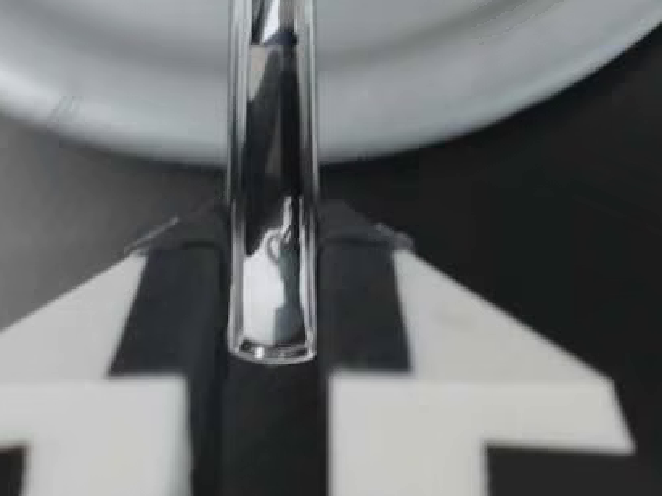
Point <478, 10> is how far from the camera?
22.5 centimetres or so.
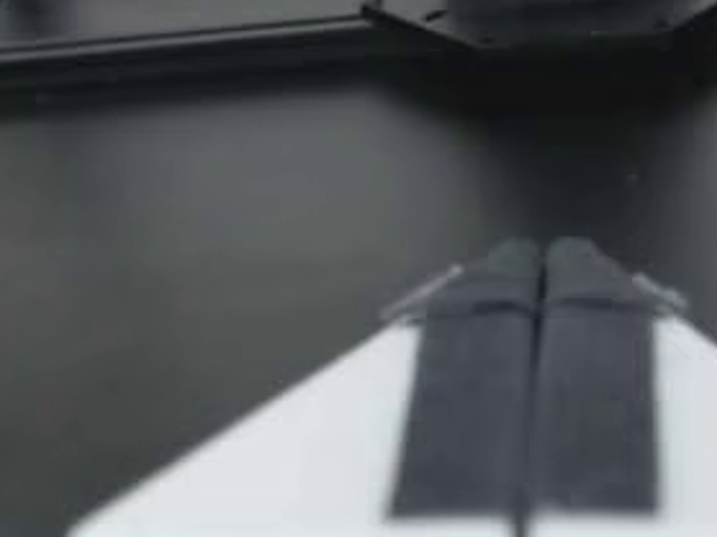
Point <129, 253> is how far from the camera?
69.8 centimetres or so.
